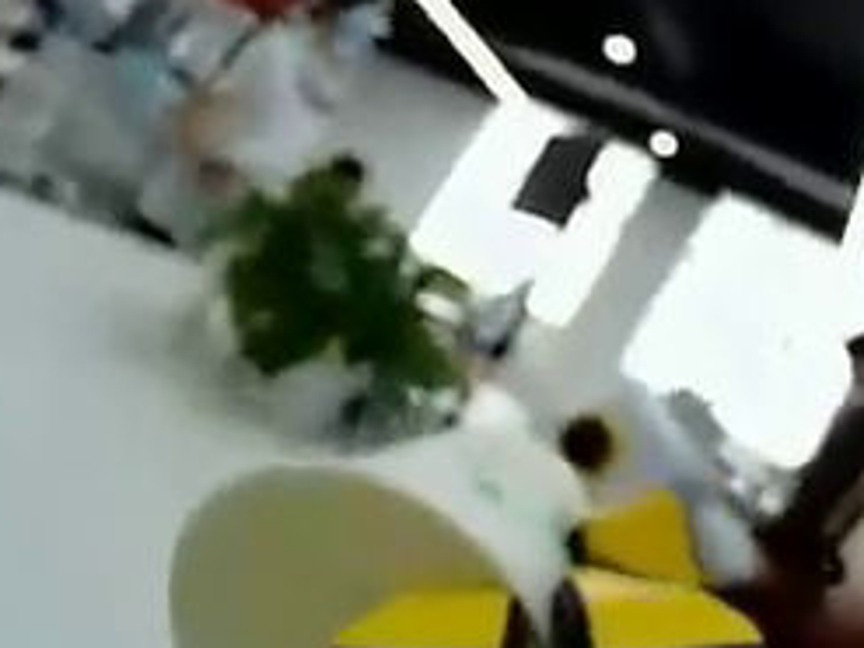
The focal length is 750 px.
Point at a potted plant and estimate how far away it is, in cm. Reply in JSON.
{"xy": [323, 281], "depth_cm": 80.1}
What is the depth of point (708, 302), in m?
5.428
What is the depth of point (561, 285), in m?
5.744
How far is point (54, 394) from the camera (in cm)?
56.3
